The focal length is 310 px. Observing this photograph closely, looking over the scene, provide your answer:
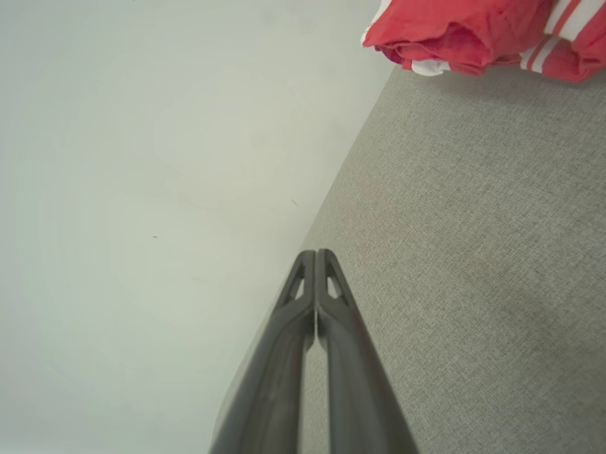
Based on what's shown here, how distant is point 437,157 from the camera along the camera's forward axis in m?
0.26

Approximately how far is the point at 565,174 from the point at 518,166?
0.03 metres

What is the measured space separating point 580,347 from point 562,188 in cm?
8.1

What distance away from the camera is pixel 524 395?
13.0 cm

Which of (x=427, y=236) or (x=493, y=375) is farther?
(x=427, y=236)

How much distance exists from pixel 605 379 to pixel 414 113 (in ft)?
0.91

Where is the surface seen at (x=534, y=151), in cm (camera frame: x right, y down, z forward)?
(13.7, -4.5, 17.3)

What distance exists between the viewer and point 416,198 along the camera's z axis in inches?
10.45

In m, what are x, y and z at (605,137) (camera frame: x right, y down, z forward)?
(0.149, -0.045, 0.139)

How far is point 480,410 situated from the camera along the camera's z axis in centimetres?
14.5

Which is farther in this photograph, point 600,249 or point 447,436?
point 447,436

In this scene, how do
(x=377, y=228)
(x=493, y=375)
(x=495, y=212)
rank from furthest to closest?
1. (x=377, y=228)
2. (x=495, y=212)
3. (x=493, y=375)

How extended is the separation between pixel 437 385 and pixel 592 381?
0.08 metres

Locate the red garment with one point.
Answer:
(491,31)

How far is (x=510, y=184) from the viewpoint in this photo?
17.9 centimetres

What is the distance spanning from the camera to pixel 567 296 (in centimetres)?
13.0

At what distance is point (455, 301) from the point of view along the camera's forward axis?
18.4cm

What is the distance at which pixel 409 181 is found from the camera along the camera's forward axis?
0.937ft
